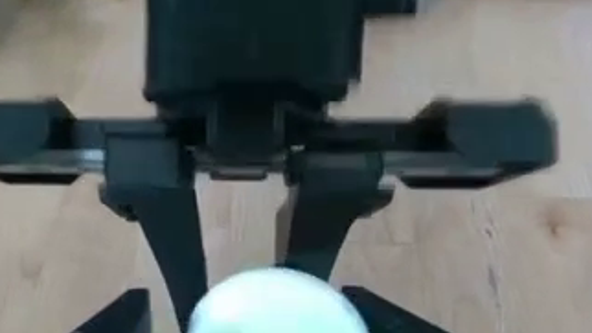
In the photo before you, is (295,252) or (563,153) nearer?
(295,252)

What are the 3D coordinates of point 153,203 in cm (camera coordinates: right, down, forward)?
(-4.4, 1.1, 18.0)

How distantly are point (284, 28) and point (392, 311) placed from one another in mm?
76

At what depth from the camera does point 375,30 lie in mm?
411

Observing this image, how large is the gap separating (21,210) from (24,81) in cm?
10.4

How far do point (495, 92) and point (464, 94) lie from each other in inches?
0.69

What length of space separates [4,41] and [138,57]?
3.95 inches

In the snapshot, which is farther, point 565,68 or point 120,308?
point 565,68

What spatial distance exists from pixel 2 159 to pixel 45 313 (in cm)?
12.5

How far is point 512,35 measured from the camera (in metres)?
0.411

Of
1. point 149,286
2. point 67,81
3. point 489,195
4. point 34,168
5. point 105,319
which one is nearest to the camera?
point 105,319

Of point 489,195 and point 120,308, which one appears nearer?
point 120,308

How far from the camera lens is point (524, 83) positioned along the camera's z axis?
384 millimetres

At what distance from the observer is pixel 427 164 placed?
0.619 ft

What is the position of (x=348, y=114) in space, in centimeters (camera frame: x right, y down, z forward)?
(2.9, -3.0, 36.2)

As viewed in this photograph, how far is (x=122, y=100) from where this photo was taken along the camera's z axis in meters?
0.358

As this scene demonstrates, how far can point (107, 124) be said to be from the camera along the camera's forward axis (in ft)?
0.615

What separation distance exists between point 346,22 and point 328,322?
0.278 ft

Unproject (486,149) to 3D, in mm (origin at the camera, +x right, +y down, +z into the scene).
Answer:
(53, -4, 185)

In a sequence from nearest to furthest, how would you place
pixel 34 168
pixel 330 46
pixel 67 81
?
pixel 330 46 → pixel 34 168 → pixel 67 81

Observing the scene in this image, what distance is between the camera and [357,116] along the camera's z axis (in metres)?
0.361

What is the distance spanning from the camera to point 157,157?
182 mm

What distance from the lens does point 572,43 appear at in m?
0.409
